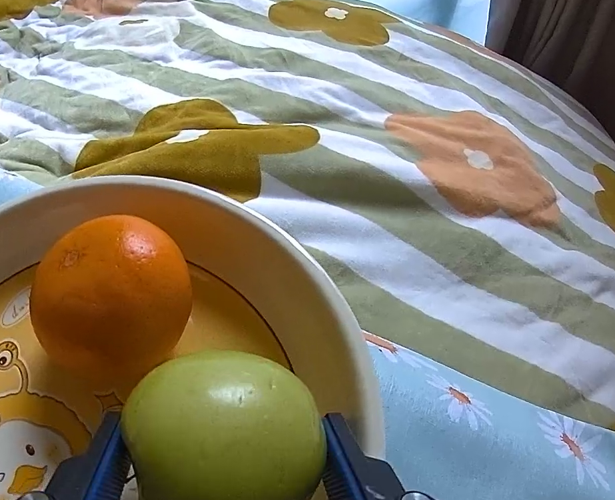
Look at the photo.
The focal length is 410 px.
<question>So how far away from us is the spot at [345, 35] in this picture?</question>
<answer>74.1 cm</answer>
<question>So how far away from us is the spot at [397, 301] in this picture?</question>
<answer>41.2 cm</answer>
<question>So how far away from us is the spot at [102, 13] in this picture?</question>
<answer>78.5 cm</answer>
<question>So how far away from us is the spot at [376, 316] in this picture?</question>
<answer>39.4 cm</answer>
